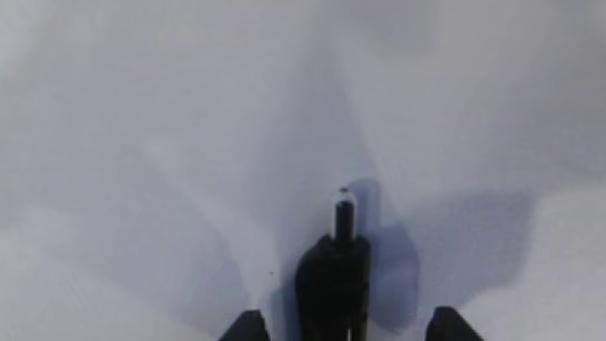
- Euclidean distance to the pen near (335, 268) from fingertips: 16mm
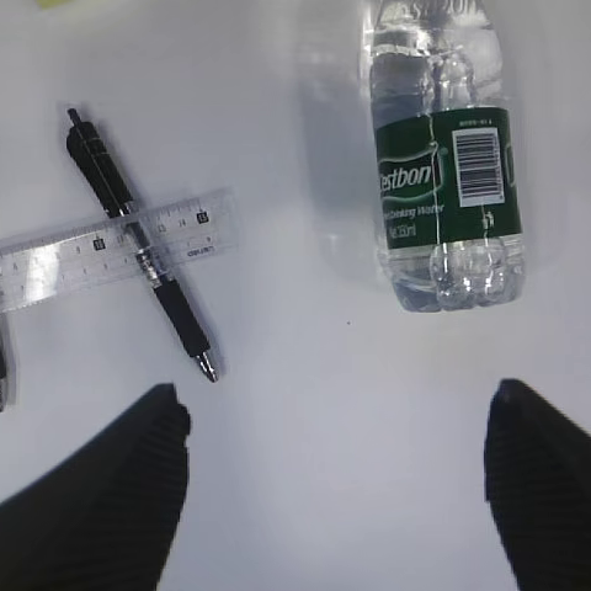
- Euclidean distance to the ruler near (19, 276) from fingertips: 225mm
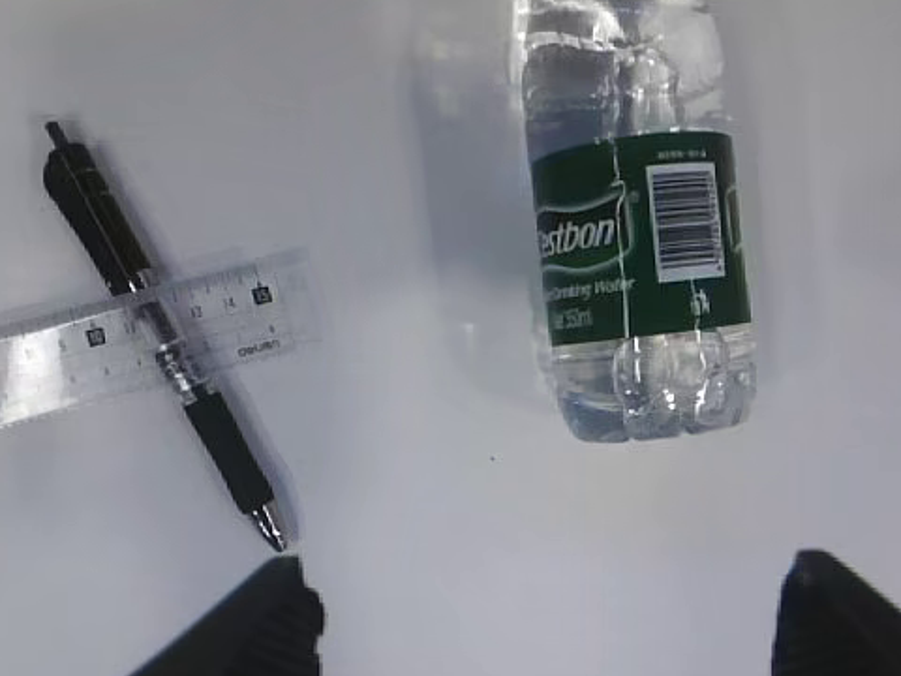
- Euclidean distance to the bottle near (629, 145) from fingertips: 155mm
